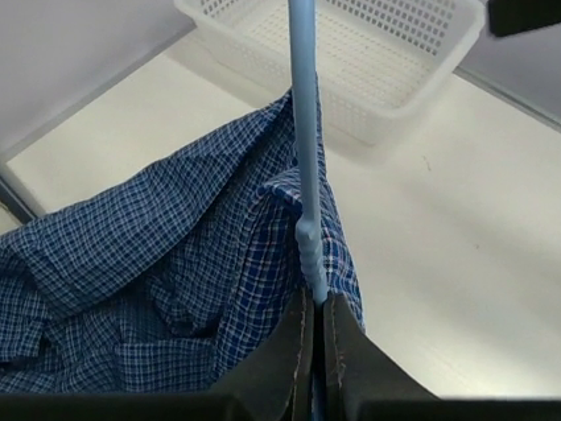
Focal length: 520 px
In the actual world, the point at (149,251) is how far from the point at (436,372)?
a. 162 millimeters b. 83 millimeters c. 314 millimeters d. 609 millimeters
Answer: c. 314 millimeters
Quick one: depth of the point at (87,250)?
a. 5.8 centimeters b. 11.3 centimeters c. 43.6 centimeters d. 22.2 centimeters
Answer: c. 43.6 centimeters
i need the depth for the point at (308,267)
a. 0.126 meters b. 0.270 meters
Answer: a. 0.126 meters
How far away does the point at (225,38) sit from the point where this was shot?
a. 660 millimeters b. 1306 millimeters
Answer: a. 660 millimeters
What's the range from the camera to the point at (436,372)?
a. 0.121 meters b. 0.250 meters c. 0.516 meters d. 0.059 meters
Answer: c. 0.516 meters
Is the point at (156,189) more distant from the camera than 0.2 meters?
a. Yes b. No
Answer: a. Yes
